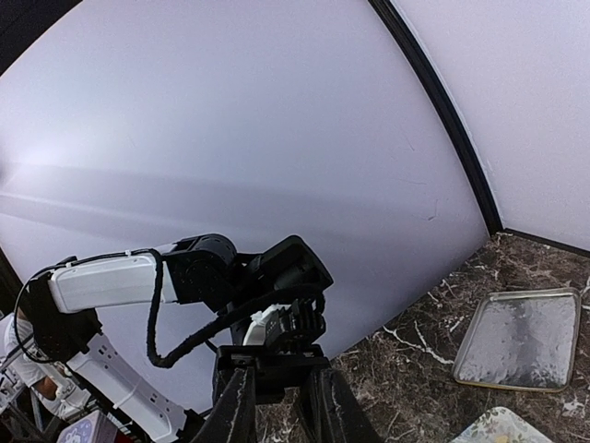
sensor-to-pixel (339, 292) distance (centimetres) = 64
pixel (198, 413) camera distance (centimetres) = 65
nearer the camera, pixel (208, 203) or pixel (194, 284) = pixel (194, 284)
